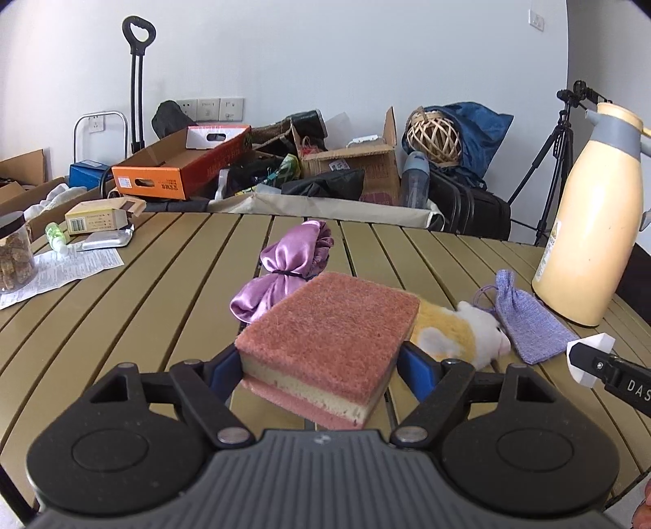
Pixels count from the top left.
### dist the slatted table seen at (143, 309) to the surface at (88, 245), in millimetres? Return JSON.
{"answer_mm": 227}

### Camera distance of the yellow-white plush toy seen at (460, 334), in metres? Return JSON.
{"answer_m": 0.211}

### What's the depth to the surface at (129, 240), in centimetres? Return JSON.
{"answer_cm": 40.8}

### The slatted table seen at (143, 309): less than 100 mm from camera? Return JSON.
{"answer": false}

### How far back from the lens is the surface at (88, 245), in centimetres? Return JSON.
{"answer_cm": 37.7}

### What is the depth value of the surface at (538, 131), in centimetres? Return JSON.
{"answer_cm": 99.0}

